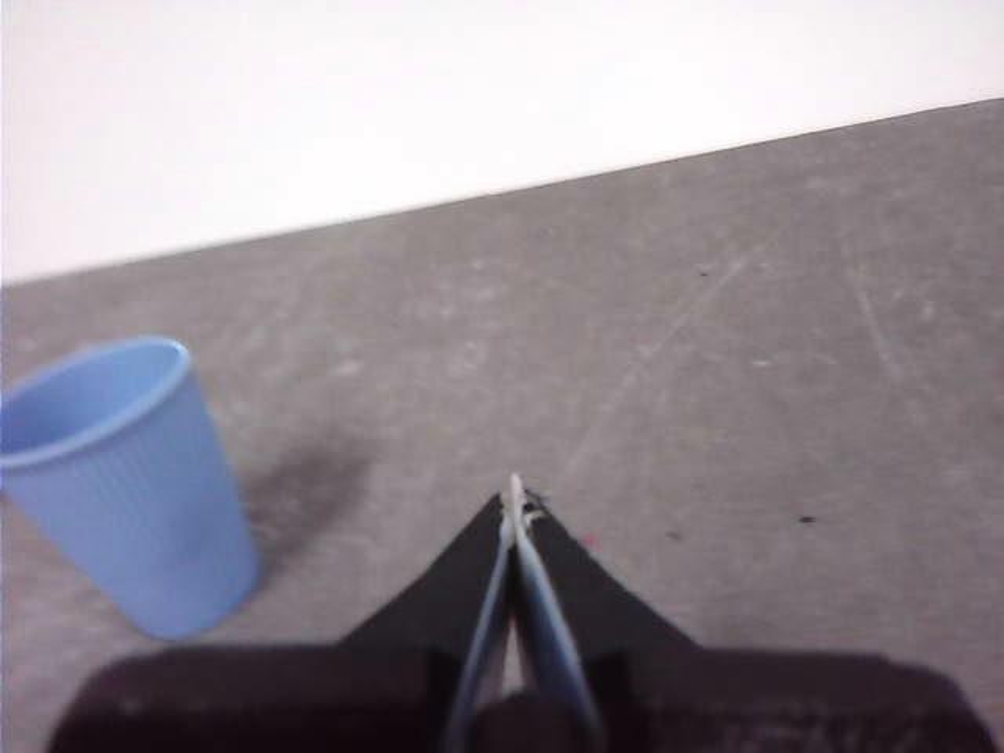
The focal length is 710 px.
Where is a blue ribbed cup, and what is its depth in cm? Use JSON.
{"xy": [113, 463], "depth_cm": 24.4}
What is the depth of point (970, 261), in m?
0.42
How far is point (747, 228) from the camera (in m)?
0.53
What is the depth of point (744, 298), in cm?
44.3
